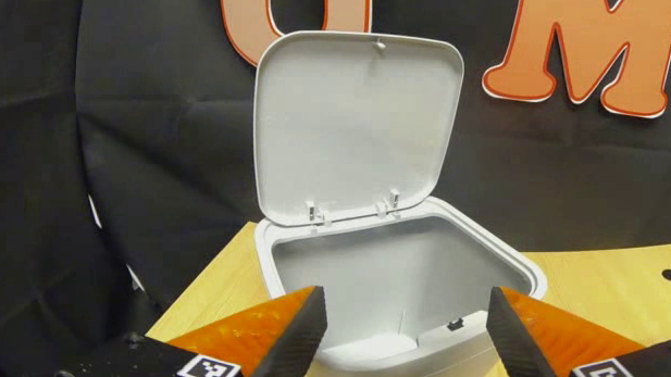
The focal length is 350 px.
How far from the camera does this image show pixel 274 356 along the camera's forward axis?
10.1cm

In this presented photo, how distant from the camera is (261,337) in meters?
0.113

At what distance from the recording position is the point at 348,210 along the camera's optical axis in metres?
0.374

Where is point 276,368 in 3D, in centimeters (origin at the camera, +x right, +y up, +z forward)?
(-2.2, -6.7, 9.8)

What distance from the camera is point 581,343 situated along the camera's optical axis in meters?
0.082

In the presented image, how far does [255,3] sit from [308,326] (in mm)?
528

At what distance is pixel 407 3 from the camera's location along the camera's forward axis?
420 millimetres

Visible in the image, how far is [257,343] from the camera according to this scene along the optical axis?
0.353ft

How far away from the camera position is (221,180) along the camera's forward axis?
679mm

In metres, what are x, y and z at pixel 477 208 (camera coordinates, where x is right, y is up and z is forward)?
(0.254, -0.047, 0.594)

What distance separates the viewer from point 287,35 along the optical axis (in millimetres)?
236

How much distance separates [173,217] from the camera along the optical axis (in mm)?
728

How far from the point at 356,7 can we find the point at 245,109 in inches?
11.09

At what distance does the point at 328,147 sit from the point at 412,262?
0.734 feet

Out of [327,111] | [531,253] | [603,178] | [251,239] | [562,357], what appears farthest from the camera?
[251,239]

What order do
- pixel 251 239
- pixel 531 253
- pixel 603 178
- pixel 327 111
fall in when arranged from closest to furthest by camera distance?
pixel 327 111 < pixel 603 178 < pixel 531 253 < pixel 251 239

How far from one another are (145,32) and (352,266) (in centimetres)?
56.3

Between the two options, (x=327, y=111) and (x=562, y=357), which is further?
(x=327, y=111)

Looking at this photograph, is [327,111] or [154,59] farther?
[154,59]

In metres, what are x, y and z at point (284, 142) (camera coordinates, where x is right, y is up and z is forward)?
(-0.045, 0.044, 0.299)

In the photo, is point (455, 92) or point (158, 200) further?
point (158, 200)

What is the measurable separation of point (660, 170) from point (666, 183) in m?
0.049

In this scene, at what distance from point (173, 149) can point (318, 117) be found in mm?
461
